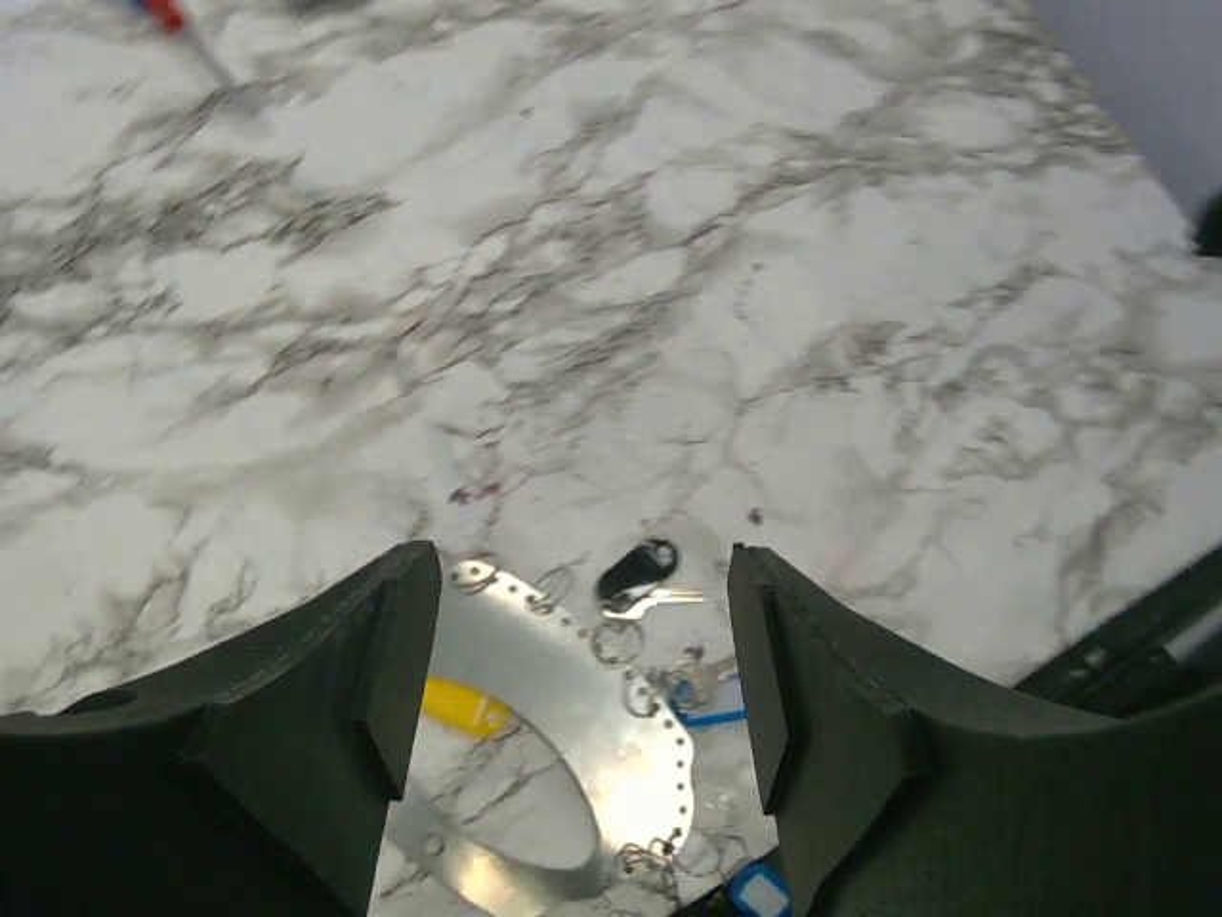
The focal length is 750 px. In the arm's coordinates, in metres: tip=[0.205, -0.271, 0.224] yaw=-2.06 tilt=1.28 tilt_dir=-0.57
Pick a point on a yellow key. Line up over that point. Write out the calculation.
Yellow key: pixel (455, 705)
Going straight down, the gripper lands at: (488, 682)
Offset right in the picture ≈ -0.014 m
Offset up in the picture ≈ -0.010 m
Picture right, in the arm's axes = (cos(yaw), sin(yaw)) = (cos(-2.06), sin(-2.06)) = (-0.470, -0.883)
Picture up, in the arm's axes = (-sin(yaw), cos(yaw)) = (0.883, -0.470)
Move = offset right × picture right + offset up × picture up = -0.014 × (-0.470, -0.883) + (-0.010) × (0.883, -0.470) = (-0.002, 0.017) m
Goal = tip + move = (0.205, -0.271) + (-0.002, 0.017) = (0.203, -0.254) m
Distance to move = √((-0.002)² + 0.017²) = 0.017 m
Lined up to begin with (within 0.02 m)? 0.017 < 0.02, so yes
